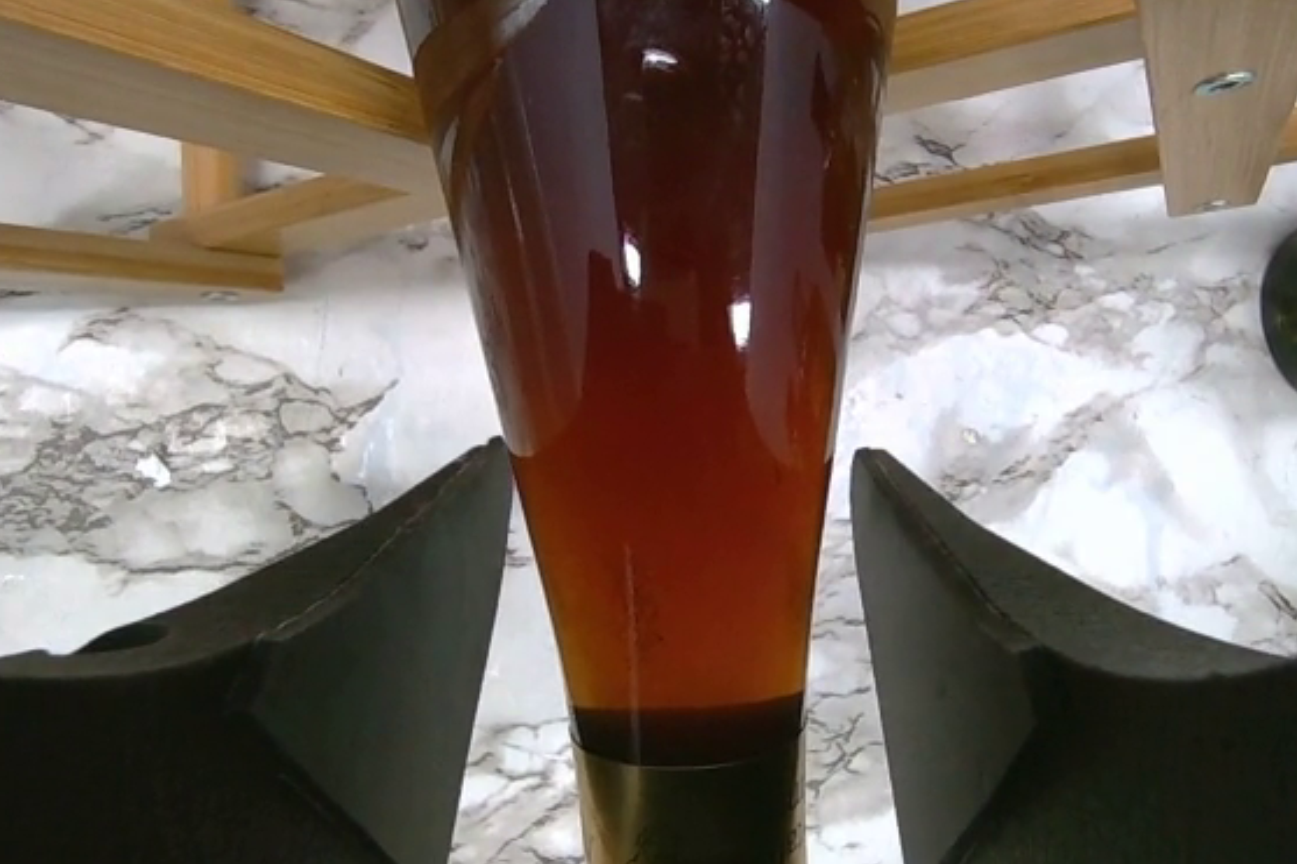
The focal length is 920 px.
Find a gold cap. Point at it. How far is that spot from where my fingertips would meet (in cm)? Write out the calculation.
Where the fingertips would meet: at (679, 469), depth ≈ 14.9 cm
Gold cap: at (699, 832), depth ≈ 10.7 cm
Forward = object depth − fingertip depth = 10.7 − 14.9 = -4.2 cm
Right of the fingertips ≈ 0.4 cm
Down from the fingertips ≈ 3.8 cm
Straight-line distance = √(forward² + right² + down²) = √((-4.2)² + 0.4² + 3.8²) = 5.7 cm
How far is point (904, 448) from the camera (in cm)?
28.1
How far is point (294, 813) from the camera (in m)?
0.07
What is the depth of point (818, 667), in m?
0.27
